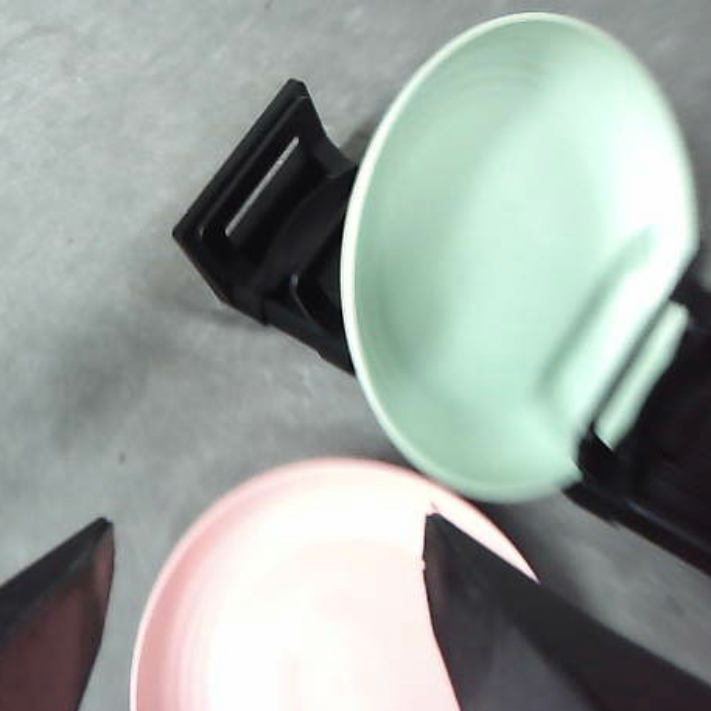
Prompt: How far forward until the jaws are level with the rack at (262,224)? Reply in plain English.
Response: The rack at (262,224) lies ahead of the gripper tips, along the gripper axis, by 32.2 centimeters.

